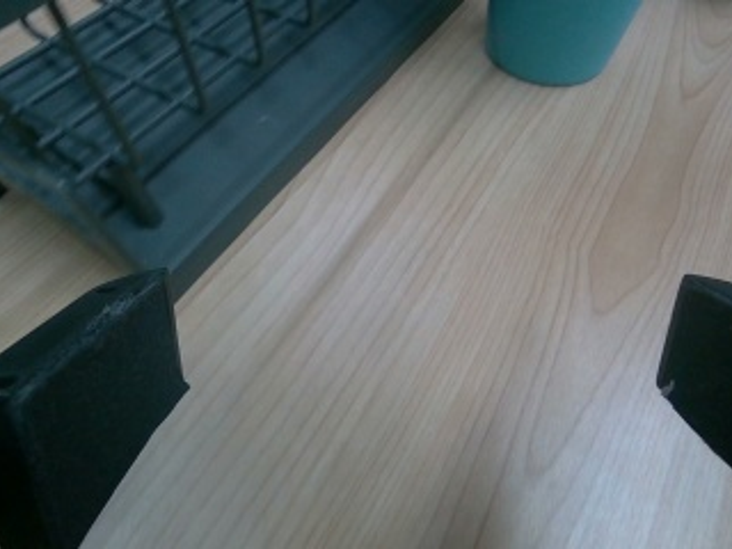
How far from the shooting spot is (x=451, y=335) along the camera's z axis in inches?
6.27

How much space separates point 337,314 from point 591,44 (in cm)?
16.0

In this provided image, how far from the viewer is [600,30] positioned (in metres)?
0.203

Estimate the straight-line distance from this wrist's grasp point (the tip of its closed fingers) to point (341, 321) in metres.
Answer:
0.054

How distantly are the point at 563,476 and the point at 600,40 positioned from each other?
17.8 cm

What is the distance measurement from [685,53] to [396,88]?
14.4cm

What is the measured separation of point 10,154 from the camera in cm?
14.5

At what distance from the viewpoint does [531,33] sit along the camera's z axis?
211 millimetres

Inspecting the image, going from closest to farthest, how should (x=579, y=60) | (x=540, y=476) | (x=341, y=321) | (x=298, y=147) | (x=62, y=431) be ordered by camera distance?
(x=62, y=431) < (x=540, y=476) < (x=341, y=321) < (x=298, y=147) < (x=579, y=60)

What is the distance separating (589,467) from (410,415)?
5.2 cm

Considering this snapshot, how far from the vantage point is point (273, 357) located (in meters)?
0.155

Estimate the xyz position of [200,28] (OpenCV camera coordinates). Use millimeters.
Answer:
(-65, -96, 192)

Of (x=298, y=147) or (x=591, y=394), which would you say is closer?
(x=591, y=394)

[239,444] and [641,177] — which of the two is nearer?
[239,444]

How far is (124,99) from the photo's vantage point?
174 mm

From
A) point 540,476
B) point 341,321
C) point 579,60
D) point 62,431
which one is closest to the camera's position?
point 62,431

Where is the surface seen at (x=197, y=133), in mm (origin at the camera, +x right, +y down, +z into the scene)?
(-60, -50, 176)

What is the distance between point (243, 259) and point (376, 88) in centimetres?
10.2

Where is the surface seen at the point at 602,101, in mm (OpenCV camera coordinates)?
(106, -77, 220)

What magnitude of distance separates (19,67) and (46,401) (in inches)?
6.47

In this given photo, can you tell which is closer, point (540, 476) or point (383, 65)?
point (540, 476)

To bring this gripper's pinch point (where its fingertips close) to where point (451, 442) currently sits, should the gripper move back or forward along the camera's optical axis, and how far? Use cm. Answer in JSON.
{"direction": "forward", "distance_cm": 2.9}

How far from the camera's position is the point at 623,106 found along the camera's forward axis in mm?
218

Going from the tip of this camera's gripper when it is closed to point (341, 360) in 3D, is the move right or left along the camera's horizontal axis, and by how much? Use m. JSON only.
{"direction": "left", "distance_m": 0.019}

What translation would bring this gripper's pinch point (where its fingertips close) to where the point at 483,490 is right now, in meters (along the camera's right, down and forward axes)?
(0.021, 0.053, 0.023)

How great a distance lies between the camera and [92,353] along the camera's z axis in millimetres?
65

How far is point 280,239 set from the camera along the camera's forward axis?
0.180 m
